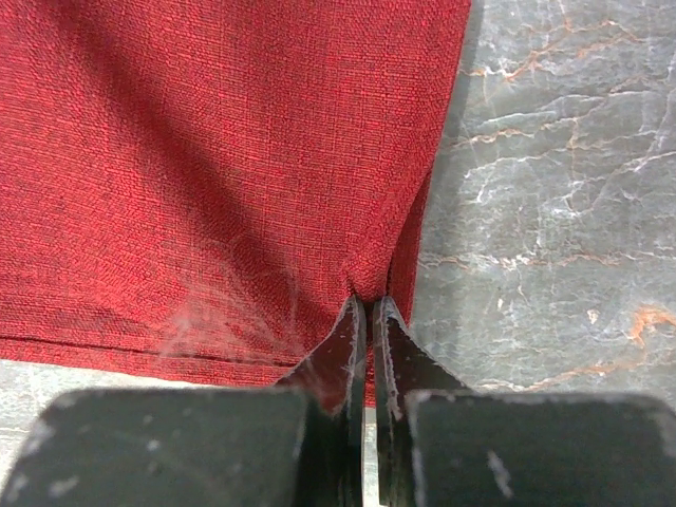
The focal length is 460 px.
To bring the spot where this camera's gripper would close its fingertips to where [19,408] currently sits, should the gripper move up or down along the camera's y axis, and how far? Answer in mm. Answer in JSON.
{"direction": "down", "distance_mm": 38}

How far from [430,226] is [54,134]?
12.2 centimetres

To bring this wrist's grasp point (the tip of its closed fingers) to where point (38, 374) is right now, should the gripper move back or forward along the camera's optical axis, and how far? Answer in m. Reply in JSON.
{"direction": "forward", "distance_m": 0.020}

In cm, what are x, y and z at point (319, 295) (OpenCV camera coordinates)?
(-0.6, 1.4, 15.3)

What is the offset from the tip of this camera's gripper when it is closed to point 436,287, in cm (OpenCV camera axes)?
(2.2, -0.6, 0.4)

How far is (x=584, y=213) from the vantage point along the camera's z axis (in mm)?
144

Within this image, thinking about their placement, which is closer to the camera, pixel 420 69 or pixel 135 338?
pixel 420 69

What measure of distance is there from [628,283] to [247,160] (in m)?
0.134

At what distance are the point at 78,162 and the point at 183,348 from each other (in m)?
0.068

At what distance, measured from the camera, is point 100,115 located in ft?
0.478

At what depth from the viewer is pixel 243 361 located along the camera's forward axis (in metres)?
0.160

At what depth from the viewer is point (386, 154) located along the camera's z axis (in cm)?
14.3

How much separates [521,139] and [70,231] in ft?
0.489

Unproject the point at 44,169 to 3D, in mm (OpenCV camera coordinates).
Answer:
(-92, -26, 152)

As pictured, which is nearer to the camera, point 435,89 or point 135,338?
point 435,89

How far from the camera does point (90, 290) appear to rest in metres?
0.160

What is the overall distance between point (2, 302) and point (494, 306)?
166 mm

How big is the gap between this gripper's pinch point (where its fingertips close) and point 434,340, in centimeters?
2.7

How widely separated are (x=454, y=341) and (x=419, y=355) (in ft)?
0.217

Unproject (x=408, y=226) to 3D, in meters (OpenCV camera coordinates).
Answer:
(0.023, -0.009, 0.146)

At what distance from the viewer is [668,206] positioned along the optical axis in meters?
0.142

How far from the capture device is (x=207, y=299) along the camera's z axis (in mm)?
156

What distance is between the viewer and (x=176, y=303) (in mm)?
158

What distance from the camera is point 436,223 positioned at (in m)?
0.149
